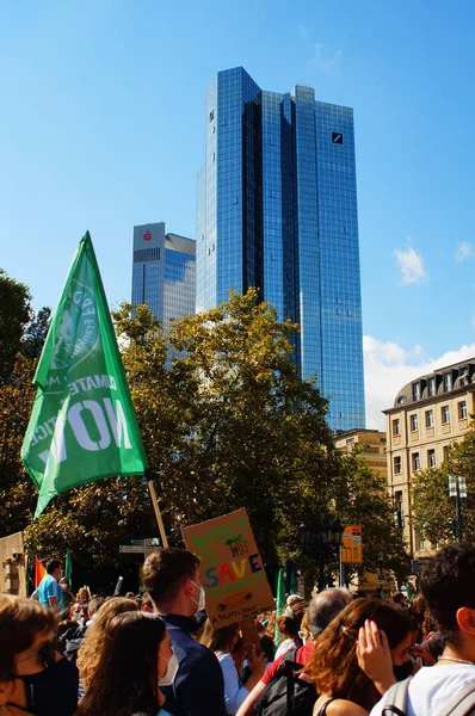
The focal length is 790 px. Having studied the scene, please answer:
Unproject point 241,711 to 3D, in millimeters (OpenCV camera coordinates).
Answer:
(23, 1941, 4344)

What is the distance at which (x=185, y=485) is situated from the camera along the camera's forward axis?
26266mm

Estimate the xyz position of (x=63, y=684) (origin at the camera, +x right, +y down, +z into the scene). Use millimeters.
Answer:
(-792, 1488, 3609)

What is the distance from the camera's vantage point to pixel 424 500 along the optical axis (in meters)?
49.7

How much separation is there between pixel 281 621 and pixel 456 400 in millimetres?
66503

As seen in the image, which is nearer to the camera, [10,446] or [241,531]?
[241,531]

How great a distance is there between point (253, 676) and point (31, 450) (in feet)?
10.5

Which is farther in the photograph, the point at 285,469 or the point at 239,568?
the point at 285,469

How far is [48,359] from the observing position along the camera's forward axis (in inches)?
303

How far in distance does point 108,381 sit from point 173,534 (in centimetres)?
2228

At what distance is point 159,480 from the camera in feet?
88.7

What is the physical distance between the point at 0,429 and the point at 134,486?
24.2 ft

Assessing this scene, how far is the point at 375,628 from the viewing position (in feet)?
10.1

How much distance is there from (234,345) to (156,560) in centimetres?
2601

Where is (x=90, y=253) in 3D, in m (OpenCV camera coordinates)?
(-1.51, -1.07, 8.10)

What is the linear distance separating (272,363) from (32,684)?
1037 inches

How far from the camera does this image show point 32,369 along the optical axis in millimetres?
32812

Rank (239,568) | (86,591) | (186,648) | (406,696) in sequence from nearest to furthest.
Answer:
(406,696) → (186,648) → (239,568) → (86,591)

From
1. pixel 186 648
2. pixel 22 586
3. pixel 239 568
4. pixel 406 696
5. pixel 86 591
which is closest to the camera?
pixel 406 696

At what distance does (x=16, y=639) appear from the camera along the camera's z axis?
10.7ft

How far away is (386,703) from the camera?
8.23 feet

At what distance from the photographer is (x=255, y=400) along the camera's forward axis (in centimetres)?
2866

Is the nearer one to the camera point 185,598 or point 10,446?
point 185,598
